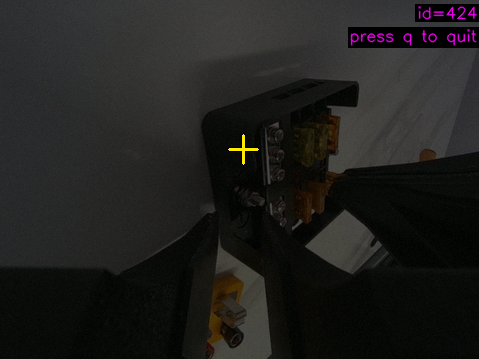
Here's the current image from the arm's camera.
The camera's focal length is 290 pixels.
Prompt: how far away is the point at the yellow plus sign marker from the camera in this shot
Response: ~11.6 cm

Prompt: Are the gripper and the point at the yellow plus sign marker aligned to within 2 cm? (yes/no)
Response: no

